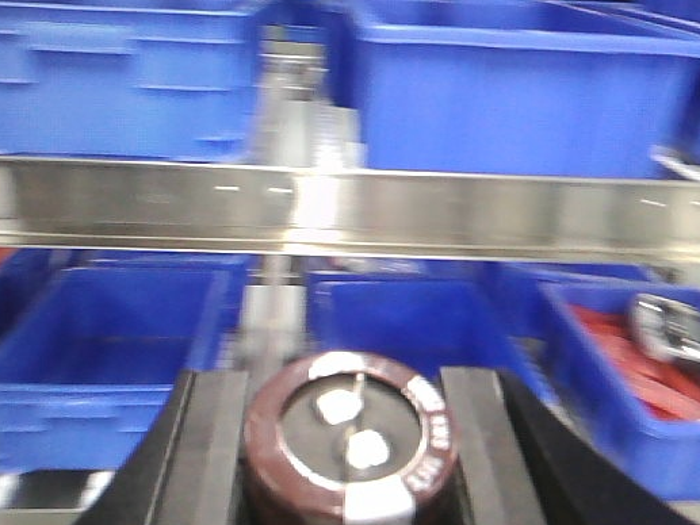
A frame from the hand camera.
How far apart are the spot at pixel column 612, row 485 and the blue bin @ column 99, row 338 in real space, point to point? 40.0 inches
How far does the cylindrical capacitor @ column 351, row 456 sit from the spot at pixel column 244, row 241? roughly 25.4 inches
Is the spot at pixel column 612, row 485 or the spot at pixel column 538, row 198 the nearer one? Looks like the spot at pixel column 612, row 485.
